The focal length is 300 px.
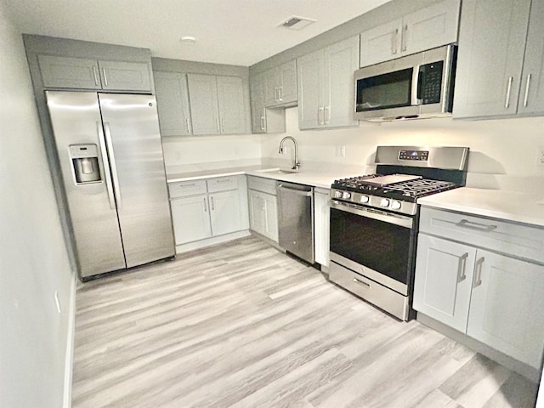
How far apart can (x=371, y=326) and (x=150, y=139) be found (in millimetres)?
2698

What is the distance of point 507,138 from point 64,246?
3704 millimetres

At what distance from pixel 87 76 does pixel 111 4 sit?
3.27ft

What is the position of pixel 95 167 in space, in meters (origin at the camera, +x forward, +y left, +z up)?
(2.92, 1.72, 0.36)

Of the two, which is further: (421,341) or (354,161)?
(354,161)

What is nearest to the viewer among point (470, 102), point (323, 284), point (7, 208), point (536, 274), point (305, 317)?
point (7, 208)

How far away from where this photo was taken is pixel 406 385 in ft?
5.44

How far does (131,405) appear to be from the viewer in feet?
5.30

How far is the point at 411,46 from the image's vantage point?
85.2 inches

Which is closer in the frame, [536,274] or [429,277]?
[536,274]

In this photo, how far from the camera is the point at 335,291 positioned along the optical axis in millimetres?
2684

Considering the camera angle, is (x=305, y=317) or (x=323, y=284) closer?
(x=305, y=317)

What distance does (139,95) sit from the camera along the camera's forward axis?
3031 mm

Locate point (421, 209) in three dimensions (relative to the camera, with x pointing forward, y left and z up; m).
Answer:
(1.97, -0.98, -0.04)

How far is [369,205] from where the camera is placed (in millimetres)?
2266

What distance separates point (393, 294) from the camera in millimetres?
2213

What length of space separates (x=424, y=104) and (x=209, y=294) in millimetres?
2314

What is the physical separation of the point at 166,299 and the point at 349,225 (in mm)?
1725

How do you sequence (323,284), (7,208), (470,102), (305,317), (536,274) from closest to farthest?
1. (7,208)
2. (536,274)
3. (470,102)
4. (305,317)
5. (323,284)

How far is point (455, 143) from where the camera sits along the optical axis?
2.29 metres

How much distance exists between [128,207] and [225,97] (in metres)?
1.91

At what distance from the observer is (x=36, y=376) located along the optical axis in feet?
3.84

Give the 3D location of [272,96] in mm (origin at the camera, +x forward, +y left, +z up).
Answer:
(3699, -5, 1326)
